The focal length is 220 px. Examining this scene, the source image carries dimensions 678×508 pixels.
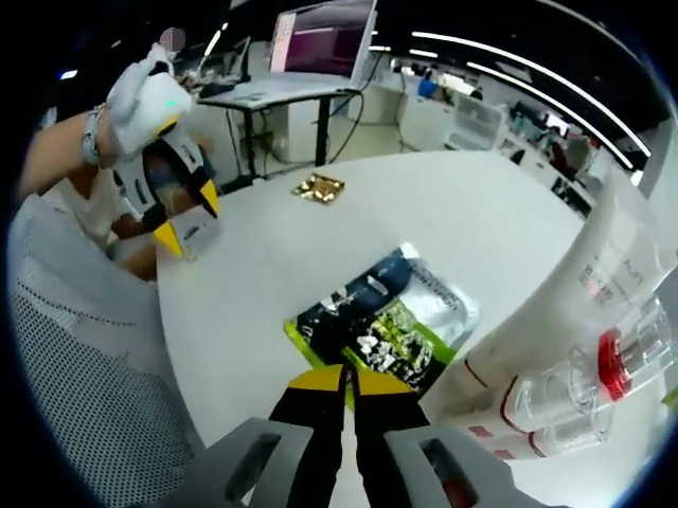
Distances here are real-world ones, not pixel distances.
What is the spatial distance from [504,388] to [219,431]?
0.616ft

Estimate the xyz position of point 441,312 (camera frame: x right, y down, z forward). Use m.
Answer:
(0.083, 0.045, 0.197)

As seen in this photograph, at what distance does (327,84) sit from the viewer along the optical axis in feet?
1.183

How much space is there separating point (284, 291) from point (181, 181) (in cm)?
17.7

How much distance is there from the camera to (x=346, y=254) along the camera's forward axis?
0.773 feet

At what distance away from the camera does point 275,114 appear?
1.465 meters

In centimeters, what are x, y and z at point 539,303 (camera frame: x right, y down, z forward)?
(9.4, 1.9, 8.2)

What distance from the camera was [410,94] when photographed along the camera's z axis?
202.2 cm

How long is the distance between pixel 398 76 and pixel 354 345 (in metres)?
3.259

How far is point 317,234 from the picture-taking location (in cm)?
25.1

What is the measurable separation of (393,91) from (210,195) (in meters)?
3.417

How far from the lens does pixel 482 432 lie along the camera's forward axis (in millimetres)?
87

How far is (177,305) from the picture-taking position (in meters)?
0.167

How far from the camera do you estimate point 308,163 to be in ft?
6.002

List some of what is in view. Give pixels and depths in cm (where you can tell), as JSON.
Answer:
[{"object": "red-capped clear vial", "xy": [625, 365]}, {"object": "green-and-black packet", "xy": [384, 315], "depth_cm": 18.9}]

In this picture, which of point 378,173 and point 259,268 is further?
point 378,173

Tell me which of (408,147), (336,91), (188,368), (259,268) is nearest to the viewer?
(188,368)

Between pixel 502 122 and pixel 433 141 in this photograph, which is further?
pixel 433 141
